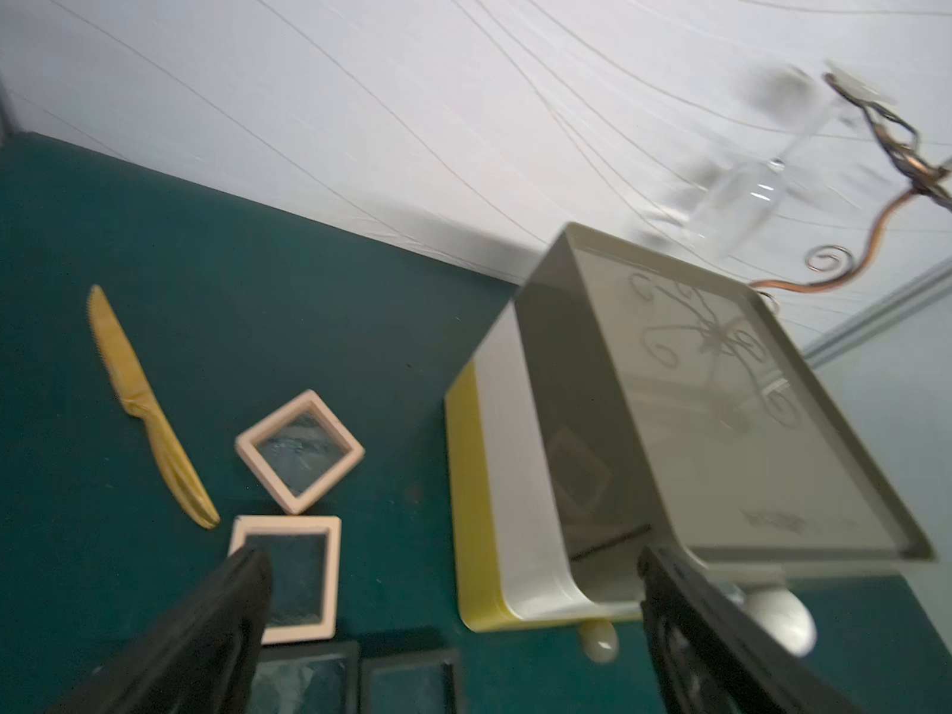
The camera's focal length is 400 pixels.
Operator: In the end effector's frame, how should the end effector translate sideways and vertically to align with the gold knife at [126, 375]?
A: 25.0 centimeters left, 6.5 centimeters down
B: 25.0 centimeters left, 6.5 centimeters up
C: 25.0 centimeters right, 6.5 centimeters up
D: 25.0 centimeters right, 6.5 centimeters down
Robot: A
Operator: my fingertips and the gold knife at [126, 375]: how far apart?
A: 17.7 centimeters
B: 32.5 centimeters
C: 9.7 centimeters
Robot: B
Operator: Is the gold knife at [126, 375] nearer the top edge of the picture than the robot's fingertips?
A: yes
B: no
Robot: A
